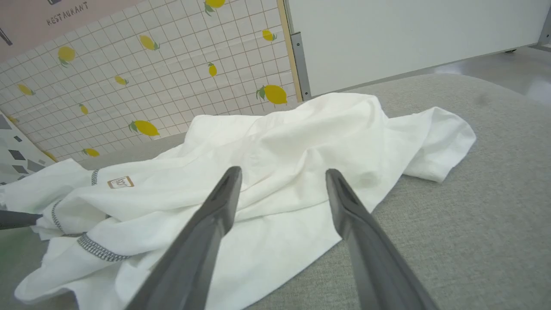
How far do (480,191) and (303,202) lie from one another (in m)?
0.133

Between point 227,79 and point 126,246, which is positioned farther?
point 227,79

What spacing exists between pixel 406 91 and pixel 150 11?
79.8 cm

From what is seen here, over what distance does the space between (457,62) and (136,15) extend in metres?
1.362

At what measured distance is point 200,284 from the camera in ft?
0.203

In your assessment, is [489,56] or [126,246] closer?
[126,246]

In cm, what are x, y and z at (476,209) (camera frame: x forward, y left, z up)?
(14.6, -14.3, -4.1)

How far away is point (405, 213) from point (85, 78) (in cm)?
110.2

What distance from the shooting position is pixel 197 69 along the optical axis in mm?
793

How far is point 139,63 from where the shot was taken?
774 mm

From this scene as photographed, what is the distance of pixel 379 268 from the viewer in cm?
6.0

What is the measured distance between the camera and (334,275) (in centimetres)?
13.7

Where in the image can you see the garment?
[279, 141]

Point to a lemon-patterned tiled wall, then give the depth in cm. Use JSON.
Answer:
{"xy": [151, 64], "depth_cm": 77.9}

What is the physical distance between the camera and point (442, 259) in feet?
0.421

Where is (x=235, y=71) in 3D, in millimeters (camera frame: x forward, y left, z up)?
(801, 150, 306)

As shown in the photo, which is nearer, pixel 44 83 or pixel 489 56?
pixel 44 83

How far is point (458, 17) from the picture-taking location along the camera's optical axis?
0.874 metres

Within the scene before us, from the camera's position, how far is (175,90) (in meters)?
0.840
